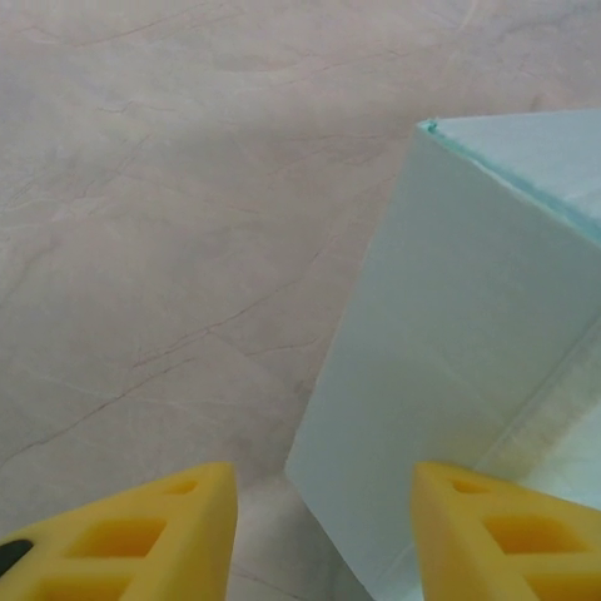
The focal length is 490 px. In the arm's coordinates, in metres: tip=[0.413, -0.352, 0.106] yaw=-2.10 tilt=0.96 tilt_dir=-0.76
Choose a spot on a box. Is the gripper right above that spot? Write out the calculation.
Box: at (465, 339)
Where the gripper would land: (248, 515)
Gap right in the image ≈ 0.016 m
Gap up in the image ≈ 0.020 m
Image right, in the arm's axes = (cos(yaw), sin(yaw)) = (cos(-2.10), sin(-2.10)) = (-0.505, -0.863)
Image up, in the arm's axes = (-sin(yaw), cos(yaw)) = (0.863, -0.505)
Move = gap right · image right + gap up · image up = 0.016 · (-0.505, -0.863) + 0.020 · (0.863, -0.505) = (0.009, -0.024) m
Target = tip + move = (0.413, -0.352) + (0.009, -0.024) = (0.422, -0.376) m
Distance to move = √(0.009² + (-0.024)²) = 0.026 m
Lined up (within 0.02 m)? 0.026 ≥ 0.02, so no
